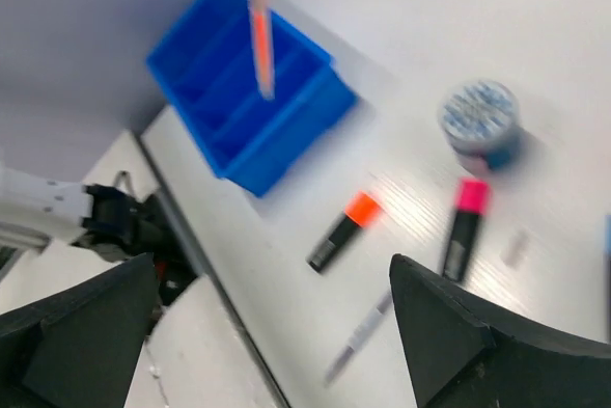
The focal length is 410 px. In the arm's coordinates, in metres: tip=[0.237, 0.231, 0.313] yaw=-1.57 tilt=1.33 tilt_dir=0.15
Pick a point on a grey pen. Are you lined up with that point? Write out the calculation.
Grey pen: pixel (372, 321)
Where the gripper would land if lowered vertically: (446, 342)
Offset right in the image ≈ -0.071 m
Offset up in the image ≈ 0.025 m
Image right, in the arm's axes = (cos(yaw), sin(yaw)) = (cos(-1.57), sin(-1.57)) = (0.001, -1.000)
Image up, in the arm's axes = (-sin(yaw), cos(yaw)) = (1.000, 0.001)
Move = offset right · image right + offset up · image up = -0.071 · (0.001, -1.000) + 0.025 · (1.000, 0.001) = (0.025, 0.071) m
Target = tip + move = (0.237, 0.231) + (0.025, 0.071) = (0.262, 0.302) m
Distance to move = √(0.025² + 0.071²) = 0.075 m
Lined up (within 0.02 m)? 0.075 ≥ 0.02, so no
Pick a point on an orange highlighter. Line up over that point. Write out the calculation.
Orange highlighter: pixel (363, 210)
Where the gripper would land if lowered vertically: (446, 342)
Offset right in the image ≈ -0.067 m
Offset up in the image ≈ 0.145 m
Image right, in the arm's axes = (cos(yaw), sin(yaw)) = (cos(-1.57), sin(-1.57)) = (0.001, -1.000)
Image up, in the arm's axes = (-sin(yaw), cos(yaw)) = (1.000, 0.001)
Move = offset right · image right + offset up · image up = -0.067 · (0.001, -1.000) + 0.145 · (1.000, 0.001) = (0.145, 0.067) m
Target = tip + move = (0.237, 0.231) + (0.145, 0.067) = (0.382, 0.298) m
Distance to move = √(0.145² + 0.067²) = 0.160 m
Lined up already (within 0.02 m)? 0.160 ≥ 0.02, so no
